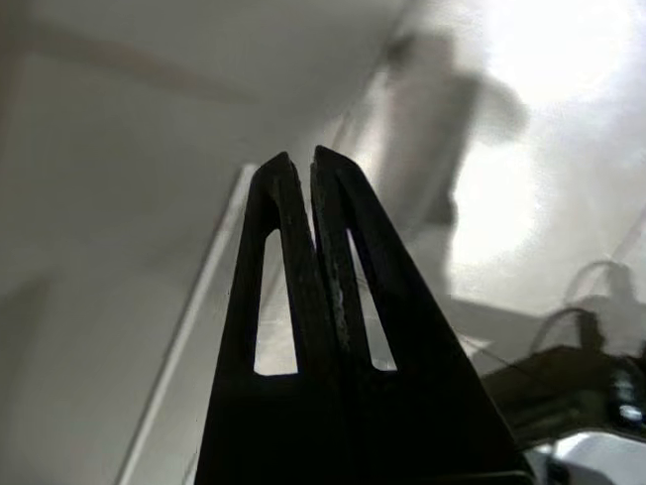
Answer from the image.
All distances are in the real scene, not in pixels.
If I drew a straight line from the spot at [591, 35] to the spot at [196, 295], how long would it be? Use a full sentence. Answer: The spot at [591, 35] and the spot at [196, 295] are 23.8 in apart.
Next: depth of the spot at [462, 89] minus depth of the spot at [606, 420]. Use a full sentence. Answer: The extra depth of the spot at [462, 89] over the spot at [606, 420] is 7.1 in.
Farther one, the spot at [196, 295] or the spot at [523, 241]? Use a full sentence. Answer: Of the pair the spot at [196, 295] and the spot at [523, 241], the one farther out is the spot at [523, 241].
Give me the direct distance from the spot at [462, 89] to the spot at [418, 193]. Use a full sentence. Answer: The spot at [418, 193] lies at a distance from the spot at [462, 89] of about 6.0 in.
From the viewpoint of this shot, is the spot at [591, 35] under 10 in away? Answer yes or no. Answer: No
How far off is the spot at [573, 9] from whoever took this picture? Use a full sentence. Answer: The distance between the camera and the spot at [573, 9] comes out to 31.2 in.
